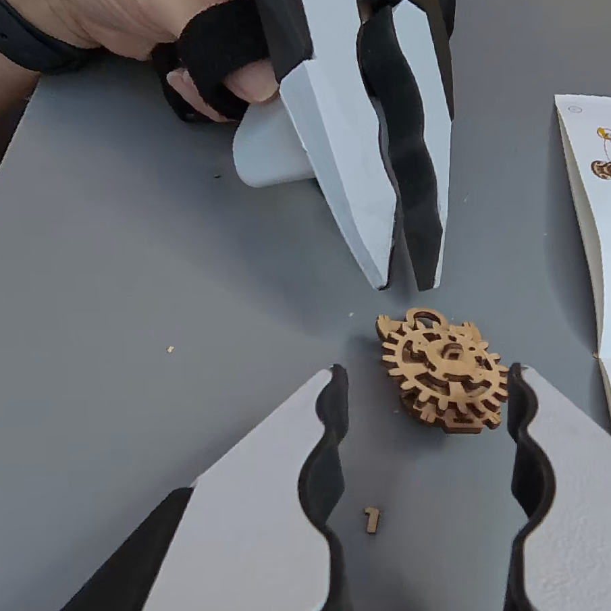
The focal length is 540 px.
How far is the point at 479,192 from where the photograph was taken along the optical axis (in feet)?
0.795

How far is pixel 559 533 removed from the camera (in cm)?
7.1

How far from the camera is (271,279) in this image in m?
0.226

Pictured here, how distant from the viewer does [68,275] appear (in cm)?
23.7

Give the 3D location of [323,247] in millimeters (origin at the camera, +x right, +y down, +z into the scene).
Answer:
(11, -21, 233)

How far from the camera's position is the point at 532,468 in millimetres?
90

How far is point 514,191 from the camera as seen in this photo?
0.791 ft

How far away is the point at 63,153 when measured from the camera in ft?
0.907

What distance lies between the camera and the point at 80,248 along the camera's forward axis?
0.244 metres

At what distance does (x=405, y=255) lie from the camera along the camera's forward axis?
0.228 meters

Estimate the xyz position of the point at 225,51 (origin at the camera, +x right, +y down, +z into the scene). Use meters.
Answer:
(-0.020, -0.074, 0.197)
